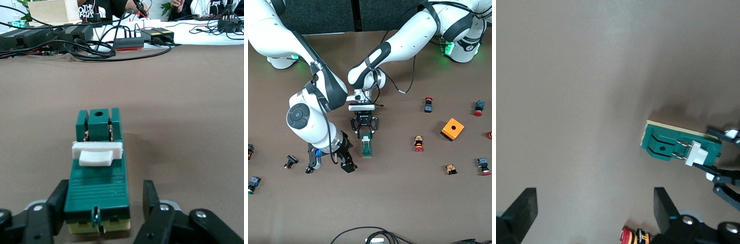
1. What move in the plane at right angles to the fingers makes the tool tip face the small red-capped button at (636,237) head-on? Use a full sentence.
Aiming the tool tip at the small red-capped button at (636,237) without moving forward requires 2.9 inches to the right and 8.9 inches down.
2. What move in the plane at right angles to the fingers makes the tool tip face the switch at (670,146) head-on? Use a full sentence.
Aiming the tool tip at the switch at (670,146) without moving forward requires 4.1 inches to the right and 0.1 inches up.
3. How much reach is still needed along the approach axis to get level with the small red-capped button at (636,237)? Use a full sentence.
Measured along the approach axis, the fingertips are short of the small red-capped button at (636,237) by 9.9 inches.
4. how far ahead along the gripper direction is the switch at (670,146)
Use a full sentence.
Ignoring sideways offset, the switch at (670,146) is ahead of the fingertips along the gripper's axis by 5.6 inches.
